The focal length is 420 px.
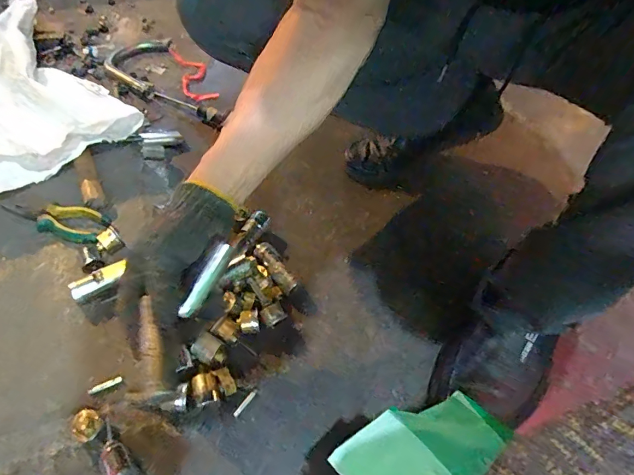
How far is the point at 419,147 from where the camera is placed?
0.662 meters

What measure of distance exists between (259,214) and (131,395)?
0.277 m

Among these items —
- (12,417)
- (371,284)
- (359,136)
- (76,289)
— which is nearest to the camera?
(12,417)

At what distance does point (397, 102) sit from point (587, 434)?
58.6 centimetres

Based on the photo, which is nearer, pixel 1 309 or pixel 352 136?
pixel 1 309

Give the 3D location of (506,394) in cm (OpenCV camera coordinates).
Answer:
(18.7, 15.7, 43.7)

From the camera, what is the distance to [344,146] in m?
0.695

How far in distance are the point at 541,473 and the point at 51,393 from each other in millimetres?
462

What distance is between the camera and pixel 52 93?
64.9 cm

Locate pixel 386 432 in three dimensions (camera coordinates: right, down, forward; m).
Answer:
(0.054, 0.155, 0.337)

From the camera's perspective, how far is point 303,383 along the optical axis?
0.473 meters

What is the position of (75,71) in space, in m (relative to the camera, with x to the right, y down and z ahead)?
(-0.522, -0.358, 0.856)

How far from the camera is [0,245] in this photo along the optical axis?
0.523 m

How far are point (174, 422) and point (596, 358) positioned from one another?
1.612 feet

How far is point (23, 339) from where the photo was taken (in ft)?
1.506

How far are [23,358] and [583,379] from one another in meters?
0.650

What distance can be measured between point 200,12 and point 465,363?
101.8cm

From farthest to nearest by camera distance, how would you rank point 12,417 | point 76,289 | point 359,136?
point 359,136 → point 76,289 → point 12,417

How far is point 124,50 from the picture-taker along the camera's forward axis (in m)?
0.916

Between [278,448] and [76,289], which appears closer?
[278,448]

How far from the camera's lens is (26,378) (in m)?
0.433

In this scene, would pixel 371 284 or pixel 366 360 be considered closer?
pixel 366 360

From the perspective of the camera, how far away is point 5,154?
0.590 m
